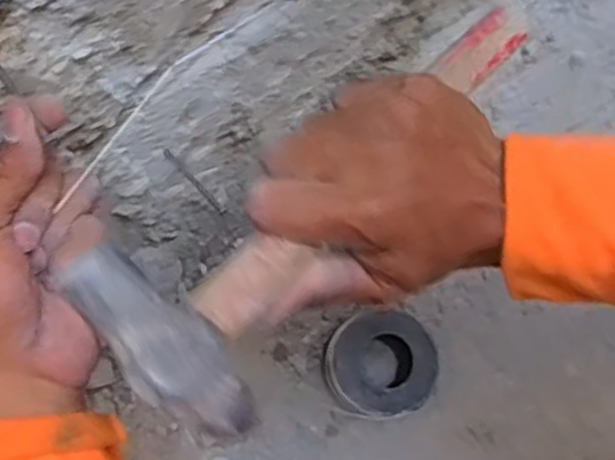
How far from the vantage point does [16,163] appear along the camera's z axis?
1.099 feet

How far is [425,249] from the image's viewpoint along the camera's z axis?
348mm

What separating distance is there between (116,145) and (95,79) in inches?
2.92

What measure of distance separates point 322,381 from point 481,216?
33.6 centimetres

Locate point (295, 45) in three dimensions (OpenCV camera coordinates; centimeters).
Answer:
(-0.8, -12.2, 54.2)

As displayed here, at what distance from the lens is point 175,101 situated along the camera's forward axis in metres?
0.503

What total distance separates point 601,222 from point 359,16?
27.8cm

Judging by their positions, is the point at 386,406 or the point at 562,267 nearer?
the point at 562,267

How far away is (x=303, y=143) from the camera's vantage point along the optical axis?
13.69 inches

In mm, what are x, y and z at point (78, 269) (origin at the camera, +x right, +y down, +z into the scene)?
(-80, 14, 279)

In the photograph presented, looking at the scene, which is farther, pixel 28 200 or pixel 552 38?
pixel 552 38

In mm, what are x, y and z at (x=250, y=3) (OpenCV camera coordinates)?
(-34, -134, 484)

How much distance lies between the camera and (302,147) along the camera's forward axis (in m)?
0.346

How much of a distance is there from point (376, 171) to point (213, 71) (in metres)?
0.207

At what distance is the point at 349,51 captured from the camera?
0.609 meters

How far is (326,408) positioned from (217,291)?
37.5cm

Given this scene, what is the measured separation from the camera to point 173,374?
281 millimetres

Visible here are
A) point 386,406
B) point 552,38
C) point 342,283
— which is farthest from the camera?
point 552,38

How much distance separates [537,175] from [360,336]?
313 millimetres

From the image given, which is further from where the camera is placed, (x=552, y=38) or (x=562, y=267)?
(x=552, y=38)

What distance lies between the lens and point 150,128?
1.659 ft

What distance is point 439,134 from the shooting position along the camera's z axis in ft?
1.154

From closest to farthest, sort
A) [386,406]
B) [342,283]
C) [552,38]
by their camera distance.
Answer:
[342,283]
[386,406]
[552,38]
